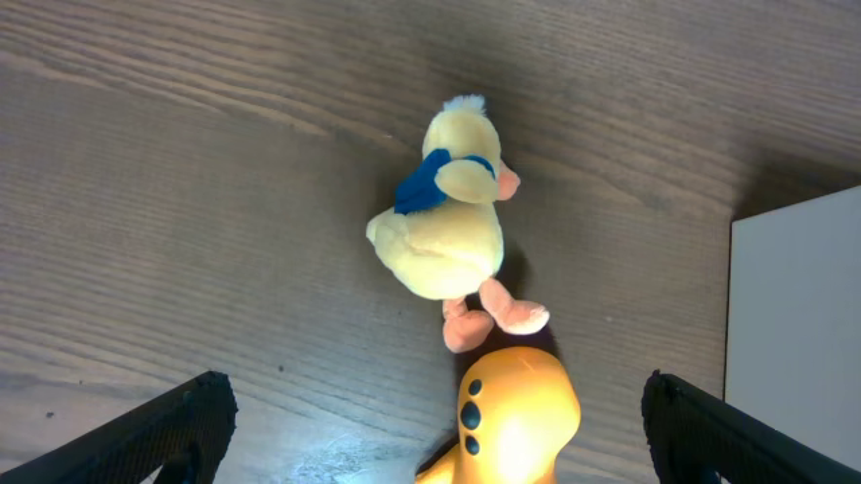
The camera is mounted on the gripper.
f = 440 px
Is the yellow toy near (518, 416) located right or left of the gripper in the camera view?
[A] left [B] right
[B]
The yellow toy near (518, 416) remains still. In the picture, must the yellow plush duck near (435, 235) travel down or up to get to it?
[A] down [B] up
[A]
